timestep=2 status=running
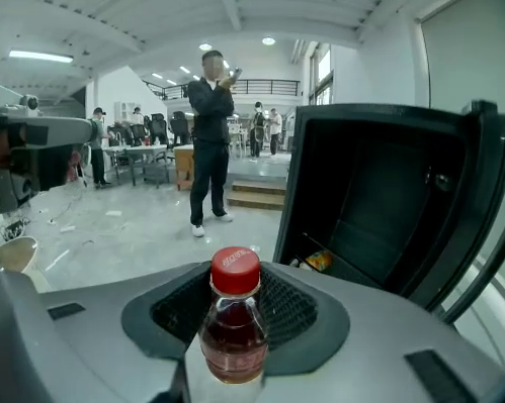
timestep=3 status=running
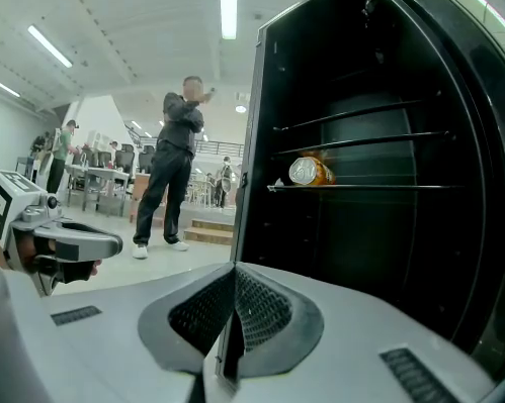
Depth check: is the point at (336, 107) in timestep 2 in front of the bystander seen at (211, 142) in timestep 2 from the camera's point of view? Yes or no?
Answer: Yes
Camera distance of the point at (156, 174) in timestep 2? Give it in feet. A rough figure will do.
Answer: Depth: 9ft.
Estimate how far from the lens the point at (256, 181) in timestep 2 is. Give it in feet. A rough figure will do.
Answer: 8ft.
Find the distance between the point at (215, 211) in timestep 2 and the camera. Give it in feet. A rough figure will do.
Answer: I'd say 6ft.
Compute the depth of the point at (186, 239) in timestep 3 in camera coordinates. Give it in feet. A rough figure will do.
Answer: Roughly 5ft from the viewpoint.
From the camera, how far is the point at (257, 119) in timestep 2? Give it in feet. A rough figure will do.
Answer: About 13ft from the camera.
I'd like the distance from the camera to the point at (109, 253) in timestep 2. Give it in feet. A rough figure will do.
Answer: Maybe 3ft.
